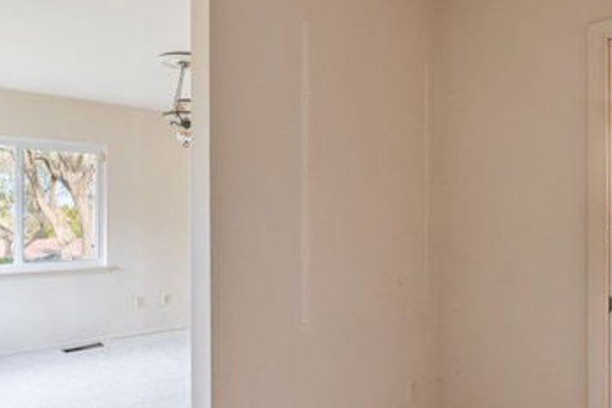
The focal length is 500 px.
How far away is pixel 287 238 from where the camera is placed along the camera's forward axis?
79.0 inches

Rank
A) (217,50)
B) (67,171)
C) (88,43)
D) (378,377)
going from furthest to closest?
(67,171) → (88,43) → (378,377) → (217,50)

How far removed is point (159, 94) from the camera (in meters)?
4.95

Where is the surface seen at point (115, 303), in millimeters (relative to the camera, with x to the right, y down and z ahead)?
(-2099, 1097, 5354)

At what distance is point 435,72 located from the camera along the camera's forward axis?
2685mm

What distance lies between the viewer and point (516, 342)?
234 centimetres

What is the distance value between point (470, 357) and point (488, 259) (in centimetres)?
51

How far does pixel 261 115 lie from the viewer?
194 cm

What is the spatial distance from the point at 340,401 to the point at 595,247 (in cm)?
126

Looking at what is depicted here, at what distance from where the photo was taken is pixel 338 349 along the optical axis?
2177 mm

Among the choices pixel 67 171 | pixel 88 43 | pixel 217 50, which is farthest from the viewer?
pixel 67 171

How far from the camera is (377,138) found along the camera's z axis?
7.82ft

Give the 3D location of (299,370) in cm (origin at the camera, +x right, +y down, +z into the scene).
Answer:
(-3, 69, 203)

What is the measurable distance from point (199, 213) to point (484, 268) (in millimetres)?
1459

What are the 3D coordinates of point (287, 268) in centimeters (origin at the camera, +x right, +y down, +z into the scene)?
(-8, 26, 200)

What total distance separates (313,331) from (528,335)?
1020 mm

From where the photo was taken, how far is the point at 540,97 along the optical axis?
7.55ft

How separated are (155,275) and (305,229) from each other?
4.07m

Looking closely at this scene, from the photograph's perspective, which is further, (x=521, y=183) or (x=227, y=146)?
(x=521, y=183)

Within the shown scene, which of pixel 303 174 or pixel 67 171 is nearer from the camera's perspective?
pixel 303 174

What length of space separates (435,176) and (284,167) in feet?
3.31

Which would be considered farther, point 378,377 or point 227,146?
point 378,377

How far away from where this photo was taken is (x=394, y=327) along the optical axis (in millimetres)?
2423
